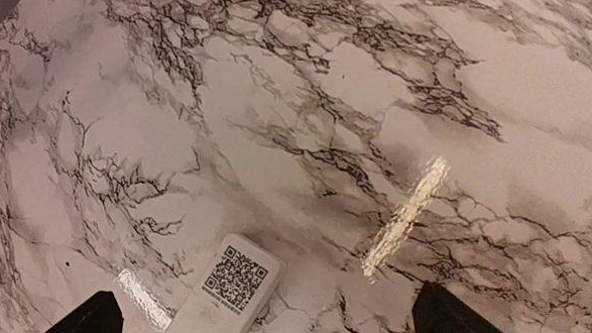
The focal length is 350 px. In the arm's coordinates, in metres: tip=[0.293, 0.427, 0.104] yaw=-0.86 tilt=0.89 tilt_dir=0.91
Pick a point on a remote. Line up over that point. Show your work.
Remote: pixel (232, 291)
Going straight down, the gripper lands at: (305, 295)
Offset right in the picture ~ -0.034 m
Offset up in the picture ~ 0.003 m
Picture right, in the arm's axes = (cos(yaw), sin(yaw)) = (cos(-0.86), sin(-0.86)) = (0.652, -0.758)
Picture up, in the arm's axes = (-sin(yaw), cos(yaw)) = (0.758, 0.652)
Move = offset right * picture right + offset up * picture up = -0.034 * (0.652, -0.758) + 0.003 * (0.758, 0.652) = (-0.020, 0.028) m
Target = tip + move = (0.293, 0.427) + (-0.020, 0.028) = (0.273, 0.455) m
Distance to move = sqrt((-0.020)**2 + 0.028**2) = 0.034 m
Lined up already (within 0.02 m)? 0.034 >= 0.02, so no
